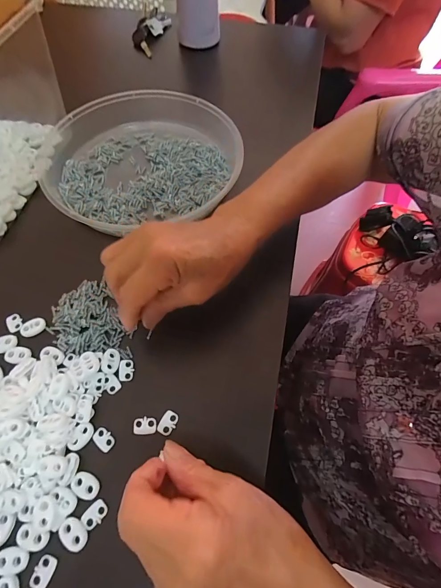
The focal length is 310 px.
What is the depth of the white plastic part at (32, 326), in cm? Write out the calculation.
Edge pixels: (20, 334), (45, 321)
True size ≈ 2.7 cm
Size in pixels = sqrt((45 - 20)^2 + (334 - 321)^2) = 28 px
Depth = focal length * true size / size in pixels = 310 * 2.7 / 28 = 29.9 cm
